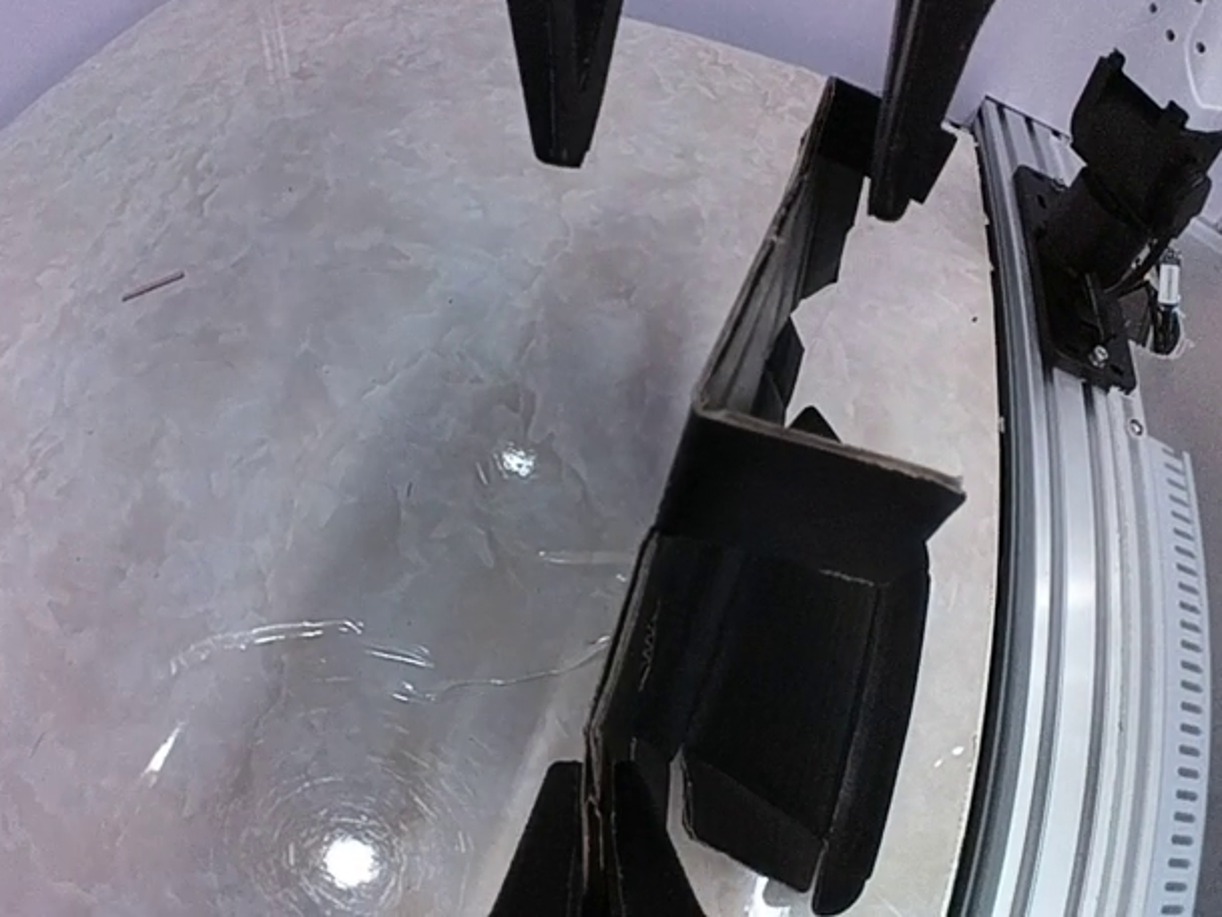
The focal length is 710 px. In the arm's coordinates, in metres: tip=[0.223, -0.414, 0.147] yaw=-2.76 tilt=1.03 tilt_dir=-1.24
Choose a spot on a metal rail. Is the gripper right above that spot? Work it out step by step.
Metal rail: at (1086, 825)
Going straight down, the gripper lands at: (555, 820)
Offset right in the image ≈ 0.219 m
Offset up in the image ≈ -0.033 m
Image right, in the arm's axes = (cos(yaw), sin(yaw)) = (cos(-2.76), sin(-2.76)) = (-0.928, -0.372)
Image up, in the arm's axes = (-sin(yaw), cos(yaw)) = (0.372, -0.928)
Move = offset right * image right + offset up * image up = 0.219 * (-0.928, -0.372) + (-0.033) * (0.372, -0.928) = (-0.216, -0.051) m
Target = tip + move = (0.223, -0.414) + (-0.216, -0.051) = (0.007, -0.465) m
Distance to move = sqrt((-0.216)^2 + (-0.051)^2) = 0.222 m
Lined up (within 0.02 m)? 0.222 >= 0.02, so no
